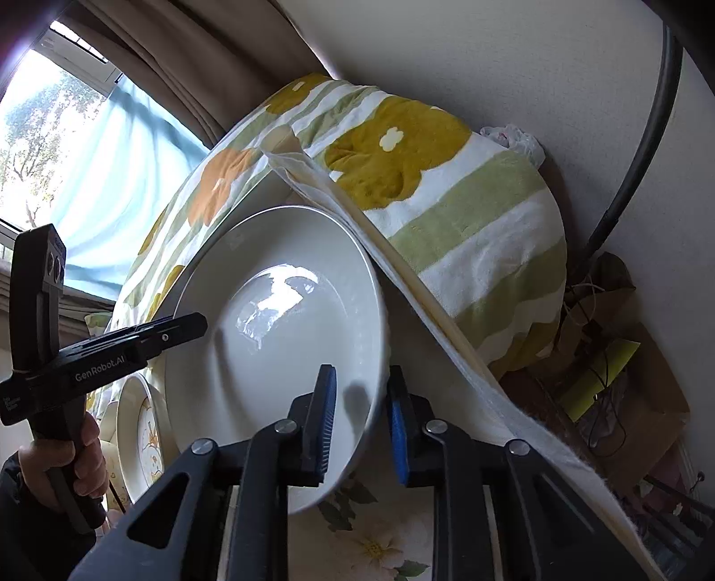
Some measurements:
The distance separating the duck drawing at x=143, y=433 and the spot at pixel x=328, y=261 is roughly 317 millimetres.
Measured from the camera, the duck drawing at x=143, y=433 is 233 millimetres away.
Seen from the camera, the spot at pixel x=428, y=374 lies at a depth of 120 millimetres.
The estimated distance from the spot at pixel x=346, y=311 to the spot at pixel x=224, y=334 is 105 millimetres.
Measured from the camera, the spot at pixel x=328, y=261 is 158 millimetres away.
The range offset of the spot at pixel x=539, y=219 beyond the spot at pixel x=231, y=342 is 123 millimetres.
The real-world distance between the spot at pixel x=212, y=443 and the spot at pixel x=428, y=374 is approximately 94 millimetres.
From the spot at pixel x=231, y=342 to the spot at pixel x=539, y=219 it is 397 millimetres.
